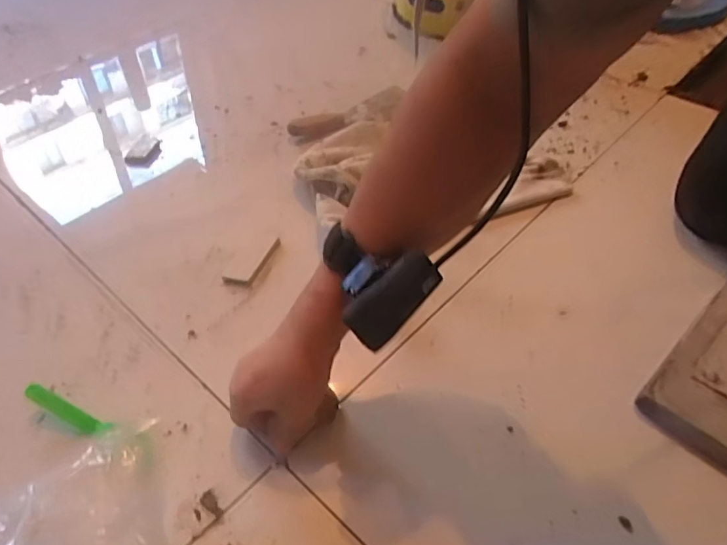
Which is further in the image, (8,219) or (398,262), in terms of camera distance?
(8,219)

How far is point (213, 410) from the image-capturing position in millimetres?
454

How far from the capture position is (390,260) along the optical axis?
0.36 meters

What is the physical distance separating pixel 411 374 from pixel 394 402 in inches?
1.31

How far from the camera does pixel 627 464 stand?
0.45 m

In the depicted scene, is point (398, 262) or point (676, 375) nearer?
point (398, 262)

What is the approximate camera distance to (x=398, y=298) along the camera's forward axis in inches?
13.88

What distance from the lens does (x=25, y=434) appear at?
42.4cm

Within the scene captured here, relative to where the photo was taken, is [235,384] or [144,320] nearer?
[235,384]

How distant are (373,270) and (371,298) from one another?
18 millimetres

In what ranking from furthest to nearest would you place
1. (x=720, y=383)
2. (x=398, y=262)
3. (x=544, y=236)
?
(x=544, y=236) > (x=720, y=383) > (x=398, y=262)

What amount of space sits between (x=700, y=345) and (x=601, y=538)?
204 millimetres

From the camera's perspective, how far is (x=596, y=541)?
0.41 metres

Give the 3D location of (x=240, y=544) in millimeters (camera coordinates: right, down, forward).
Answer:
(-96, 210, 385)

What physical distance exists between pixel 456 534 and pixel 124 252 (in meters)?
0.44

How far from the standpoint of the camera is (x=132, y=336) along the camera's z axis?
1.643 feet

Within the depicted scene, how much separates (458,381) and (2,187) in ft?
2.00

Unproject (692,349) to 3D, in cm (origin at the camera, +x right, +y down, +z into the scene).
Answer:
(28.8, 7.1, 50.1)

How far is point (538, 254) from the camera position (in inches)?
23.84

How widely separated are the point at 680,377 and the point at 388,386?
0.813 feet

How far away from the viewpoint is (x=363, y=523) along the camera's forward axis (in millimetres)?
405

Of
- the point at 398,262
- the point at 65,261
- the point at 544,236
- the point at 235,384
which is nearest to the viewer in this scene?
the point at 398,262

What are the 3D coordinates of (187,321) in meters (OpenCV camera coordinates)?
(-0.182, 0.051, 0.517)
